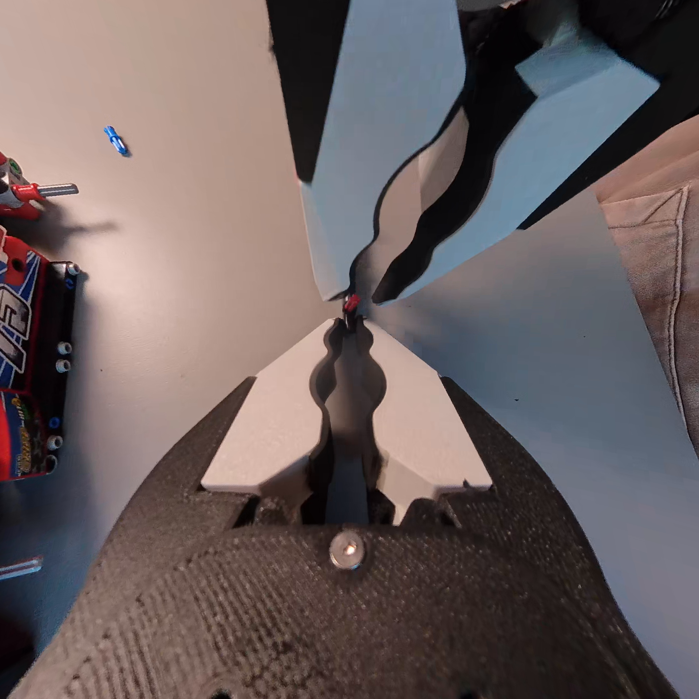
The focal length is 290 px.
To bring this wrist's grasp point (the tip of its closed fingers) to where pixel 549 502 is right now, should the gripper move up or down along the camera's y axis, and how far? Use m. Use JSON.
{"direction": "down", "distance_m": 0.047}

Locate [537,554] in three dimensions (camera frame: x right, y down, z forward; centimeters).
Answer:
(3.4, 3.7, 5.3)

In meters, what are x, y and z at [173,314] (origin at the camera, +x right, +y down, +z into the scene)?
(-0.087, -0.018, 0.146)

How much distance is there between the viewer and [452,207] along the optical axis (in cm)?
9.2

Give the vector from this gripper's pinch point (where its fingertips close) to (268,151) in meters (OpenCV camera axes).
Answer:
(-0.051, -0.110, 0.032)

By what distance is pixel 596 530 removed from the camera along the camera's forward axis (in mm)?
146

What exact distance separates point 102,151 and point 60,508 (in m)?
0.183

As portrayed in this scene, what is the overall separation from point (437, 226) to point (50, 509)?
0.180m

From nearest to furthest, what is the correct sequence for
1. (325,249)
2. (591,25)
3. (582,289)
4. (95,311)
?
(591,25)
(325,249)
(95,311)
(582,289)

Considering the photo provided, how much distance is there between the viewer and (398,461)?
6.9 centimetres

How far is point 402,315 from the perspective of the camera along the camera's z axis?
0.543 ft

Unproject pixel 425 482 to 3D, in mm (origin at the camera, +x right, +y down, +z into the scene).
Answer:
(17, 29, 65)

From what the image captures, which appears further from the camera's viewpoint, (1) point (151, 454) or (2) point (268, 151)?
(2) point (268, 151)

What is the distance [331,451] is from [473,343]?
9.9 centimetres

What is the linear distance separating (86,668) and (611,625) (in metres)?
0.075

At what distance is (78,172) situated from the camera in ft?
0.524

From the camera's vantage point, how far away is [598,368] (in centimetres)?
17.5

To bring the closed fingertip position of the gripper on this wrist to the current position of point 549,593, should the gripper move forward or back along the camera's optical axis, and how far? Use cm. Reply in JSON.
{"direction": "back", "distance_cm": 10.7}

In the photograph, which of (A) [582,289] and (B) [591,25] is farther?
(A) [582,289]

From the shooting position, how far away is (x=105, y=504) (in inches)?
4.68

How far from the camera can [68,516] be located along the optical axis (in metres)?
0.116

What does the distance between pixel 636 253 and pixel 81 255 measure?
33.2 cm

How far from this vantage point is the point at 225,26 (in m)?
0.210

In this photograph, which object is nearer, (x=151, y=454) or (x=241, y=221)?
(x=151, y=454)

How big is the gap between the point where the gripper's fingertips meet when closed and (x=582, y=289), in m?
0.158

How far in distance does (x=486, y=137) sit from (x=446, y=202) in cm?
2.3

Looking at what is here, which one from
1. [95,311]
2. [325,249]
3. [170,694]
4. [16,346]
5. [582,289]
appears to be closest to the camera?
[170,694]
